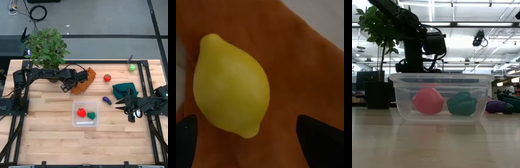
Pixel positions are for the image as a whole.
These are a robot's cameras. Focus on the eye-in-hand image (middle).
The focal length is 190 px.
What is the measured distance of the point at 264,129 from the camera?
0.130 meters

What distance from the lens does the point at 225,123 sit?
10.7 centimetres

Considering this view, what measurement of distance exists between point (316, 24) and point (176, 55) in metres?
0.113

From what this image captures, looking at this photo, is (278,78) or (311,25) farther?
(311,25)

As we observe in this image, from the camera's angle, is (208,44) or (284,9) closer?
(208,44)

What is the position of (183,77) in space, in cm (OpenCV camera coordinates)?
(-5.2, -0.4, 12.6)

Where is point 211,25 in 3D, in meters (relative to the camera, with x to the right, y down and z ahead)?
(-0.029, -0.034, 0.111)

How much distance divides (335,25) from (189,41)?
12.5 cm

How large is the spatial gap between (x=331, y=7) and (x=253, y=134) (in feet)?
0.414

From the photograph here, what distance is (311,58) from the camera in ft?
0.425

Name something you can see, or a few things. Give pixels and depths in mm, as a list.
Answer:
- yellow lemon [230, 94]: 100 mm

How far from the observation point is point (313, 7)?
0.166m

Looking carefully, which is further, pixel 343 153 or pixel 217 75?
pixel 217 75

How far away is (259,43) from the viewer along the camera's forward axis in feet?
0.414

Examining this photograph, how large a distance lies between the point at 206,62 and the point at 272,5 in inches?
2.22

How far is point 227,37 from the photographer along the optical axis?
11.8 centimetres

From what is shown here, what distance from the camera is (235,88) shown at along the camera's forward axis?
0.100 metres

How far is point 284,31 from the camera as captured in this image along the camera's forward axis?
0.128 meters
